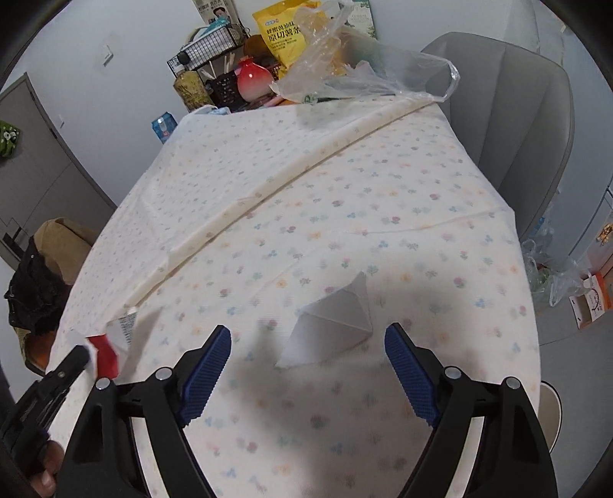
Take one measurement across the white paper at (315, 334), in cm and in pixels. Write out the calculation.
True size ~ 6.7 cm
Edge pixels: (280, 357), (367, 303)
Size in the image = sqrt((367 - 280)**2 + (357 - 303)**2) = 102 px
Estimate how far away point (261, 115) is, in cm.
35.6
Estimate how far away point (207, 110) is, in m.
0.370
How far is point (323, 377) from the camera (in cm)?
13.0
